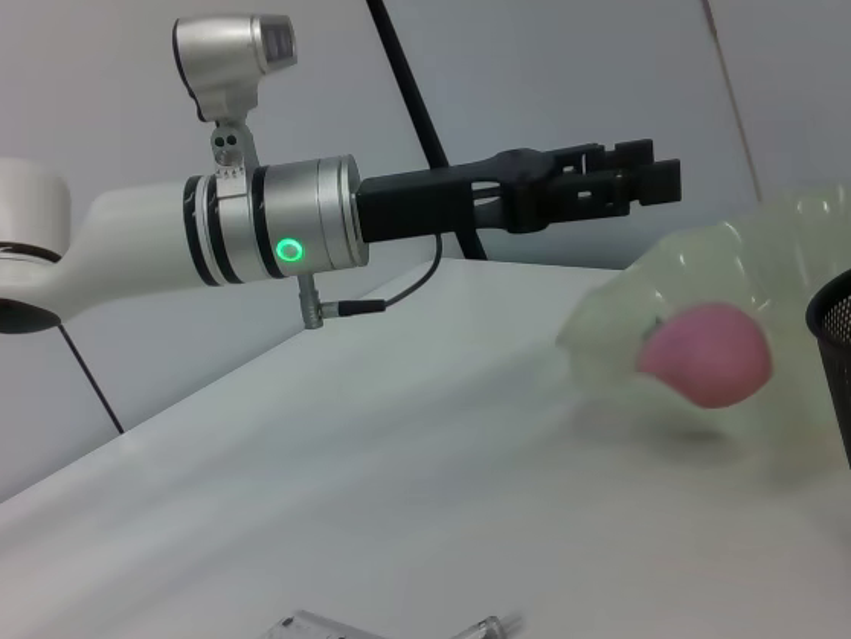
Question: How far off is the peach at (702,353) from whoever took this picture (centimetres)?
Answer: Close to 44 centimetres.

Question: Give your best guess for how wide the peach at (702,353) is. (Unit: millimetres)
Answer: I'd say 55 millimetres.

